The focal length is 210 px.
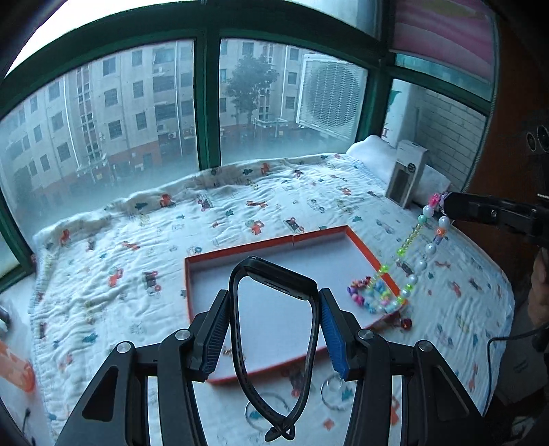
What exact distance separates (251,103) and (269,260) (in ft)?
1.304

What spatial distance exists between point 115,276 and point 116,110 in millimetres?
340

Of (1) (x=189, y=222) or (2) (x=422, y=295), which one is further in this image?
(1) (x=189, y=222)

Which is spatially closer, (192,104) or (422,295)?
(422,295)

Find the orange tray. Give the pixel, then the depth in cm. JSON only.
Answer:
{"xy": [268, 245], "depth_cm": 35.6}

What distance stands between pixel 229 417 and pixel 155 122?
0.544 m

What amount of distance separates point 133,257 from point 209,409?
290 millimetres

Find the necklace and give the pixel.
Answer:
(431,248)

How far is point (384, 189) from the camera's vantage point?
579 millimetres

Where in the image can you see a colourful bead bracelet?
[372, 296]

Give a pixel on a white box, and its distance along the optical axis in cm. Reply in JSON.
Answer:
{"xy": [406, 178], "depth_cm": 46.6}

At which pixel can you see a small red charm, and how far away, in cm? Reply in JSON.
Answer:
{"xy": [405, 323], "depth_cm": 26.2}

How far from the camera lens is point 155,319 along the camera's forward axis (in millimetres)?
255

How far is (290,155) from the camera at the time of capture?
639mm

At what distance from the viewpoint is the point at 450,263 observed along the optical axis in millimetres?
364

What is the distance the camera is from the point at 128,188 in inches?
16.22

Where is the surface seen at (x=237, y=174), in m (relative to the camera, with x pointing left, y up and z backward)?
(0.094, 0.161, -0.511)

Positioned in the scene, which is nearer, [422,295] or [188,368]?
[188,368]

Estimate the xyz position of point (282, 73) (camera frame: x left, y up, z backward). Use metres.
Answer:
(-0.019, 0.438, -0.436)

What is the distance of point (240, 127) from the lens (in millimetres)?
488

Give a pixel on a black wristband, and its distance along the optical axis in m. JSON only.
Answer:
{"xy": [274, 343], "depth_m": 0.250}

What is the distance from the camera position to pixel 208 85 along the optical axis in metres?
0.341

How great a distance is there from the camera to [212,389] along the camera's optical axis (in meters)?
0.198
